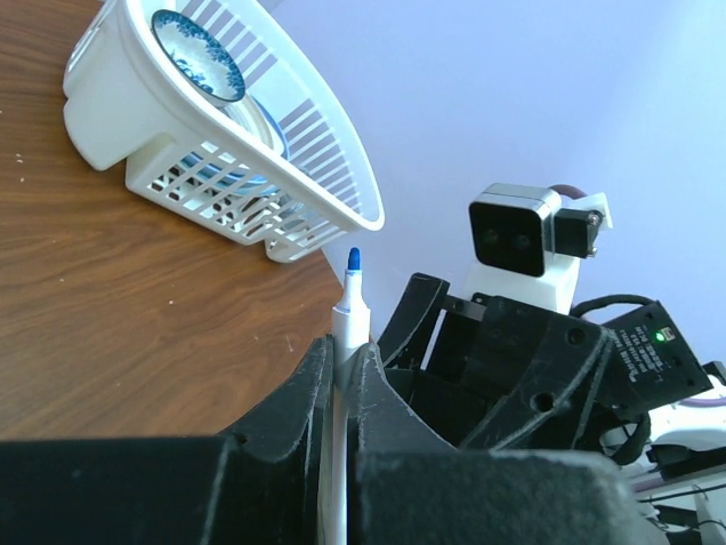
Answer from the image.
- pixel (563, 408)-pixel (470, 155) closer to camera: Pixel (563, 408)
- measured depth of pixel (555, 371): 18.2 cm
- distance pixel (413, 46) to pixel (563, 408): 70.5 cm
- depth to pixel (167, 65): 36.5 cm
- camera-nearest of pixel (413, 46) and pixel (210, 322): Pixel (210, 322)
